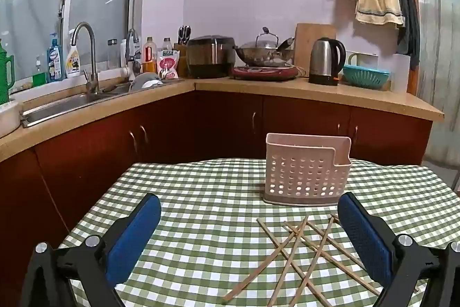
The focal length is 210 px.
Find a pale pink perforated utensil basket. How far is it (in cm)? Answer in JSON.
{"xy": [306, 169], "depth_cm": 41.8}
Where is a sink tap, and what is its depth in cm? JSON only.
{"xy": [92, 86], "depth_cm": 86.5}
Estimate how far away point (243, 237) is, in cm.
36.6
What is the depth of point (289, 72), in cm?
103.0
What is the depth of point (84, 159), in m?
0.524
